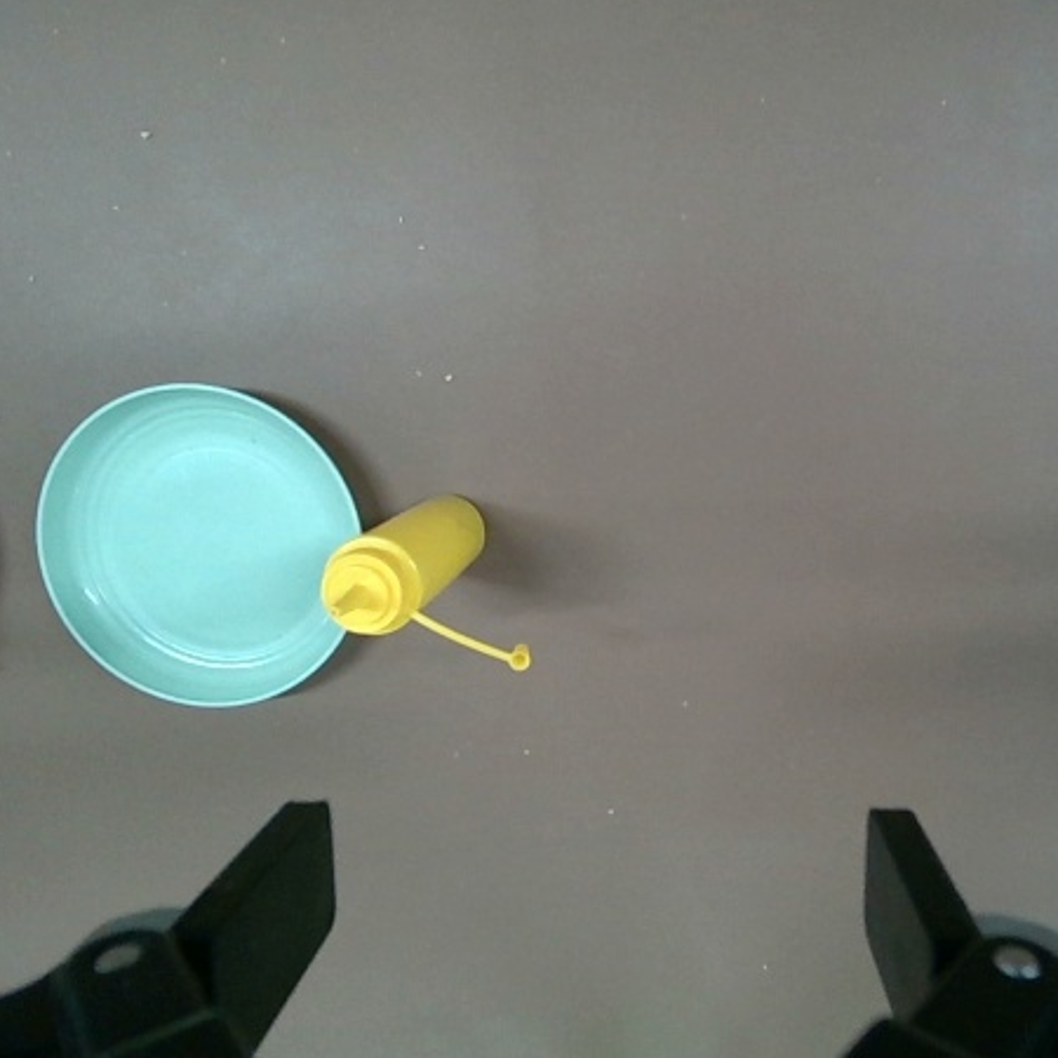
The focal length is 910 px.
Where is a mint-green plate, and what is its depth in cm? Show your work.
Location: (196, 516)
Opposite edges: (170, 698), (219, 389)
Size in pixels = √((219 - 170)² + (698 - 389)²) = 313 px
Physical size ≈ 19.6 cm
Distance from the camera = focal length · physical size / size in pixels = 910 · 19.6 / 313 = 57.0 cm
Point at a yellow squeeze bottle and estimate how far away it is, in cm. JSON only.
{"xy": [389, 574], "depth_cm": 41.0}
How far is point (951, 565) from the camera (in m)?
0.556
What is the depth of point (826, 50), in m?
0.509
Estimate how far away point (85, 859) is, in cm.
60.5
